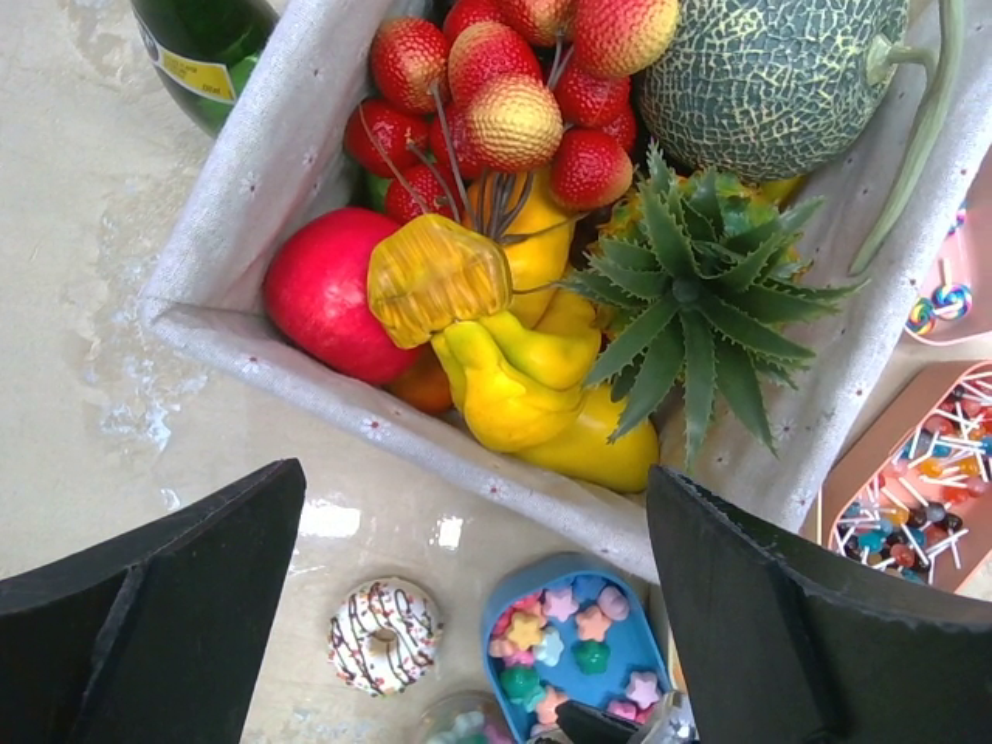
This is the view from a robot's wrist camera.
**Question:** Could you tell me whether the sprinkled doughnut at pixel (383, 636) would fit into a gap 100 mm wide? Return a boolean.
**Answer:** True

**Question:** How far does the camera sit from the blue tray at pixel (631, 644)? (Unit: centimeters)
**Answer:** Approximately 40.1 cm

